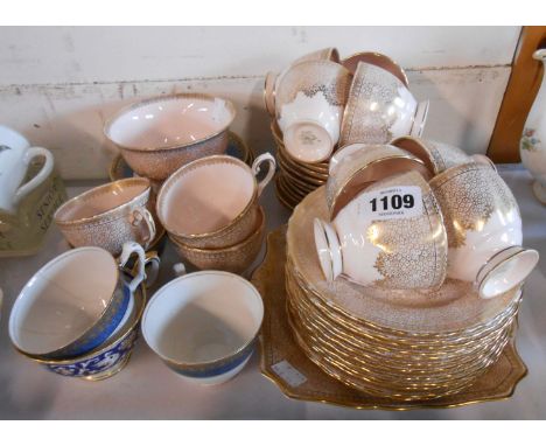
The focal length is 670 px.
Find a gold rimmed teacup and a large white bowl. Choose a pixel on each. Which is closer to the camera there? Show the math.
Gold rimmed teacup: at (482, 229), depth ~ 39.6 cm
Large white bowl: at (170, 132), depth ~ 62.0 cm
Comparison: 39.6 < 62.0
Closer: gold rimmed teacup
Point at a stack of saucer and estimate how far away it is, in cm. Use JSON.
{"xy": [391, 323], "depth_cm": 40.1}
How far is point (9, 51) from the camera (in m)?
0.586
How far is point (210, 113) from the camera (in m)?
0.603
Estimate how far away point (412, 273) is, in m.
0.406
